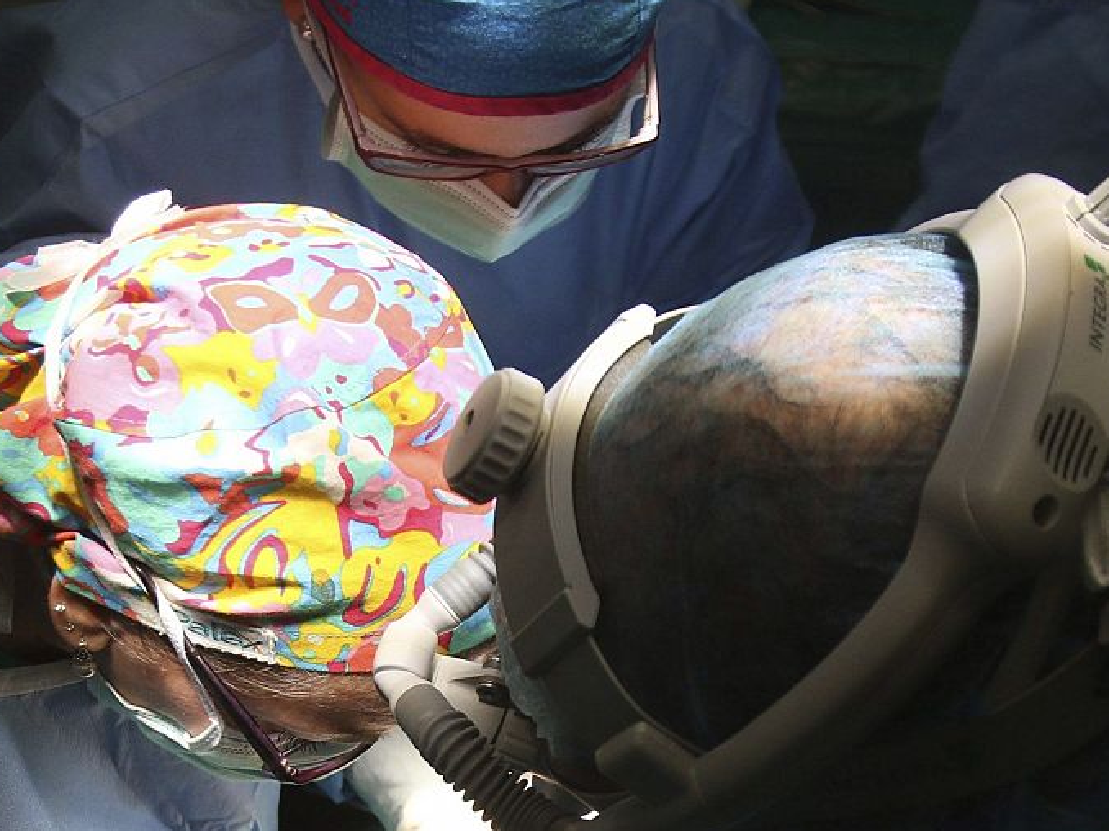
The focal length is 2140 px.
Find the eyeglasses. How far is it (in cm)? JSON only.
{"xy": [476, 162], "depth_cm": 108.4}
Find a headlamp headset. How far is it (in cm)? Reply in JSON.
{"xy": [951, 576], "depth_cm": 65.8}
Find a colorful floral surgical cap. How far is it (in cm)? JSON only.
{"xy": [218, 424], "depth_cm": 88.6}
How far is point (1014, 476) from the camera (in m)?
0.647
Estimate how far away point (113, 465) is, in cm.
88.5
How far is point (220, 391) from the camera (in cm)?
88.9
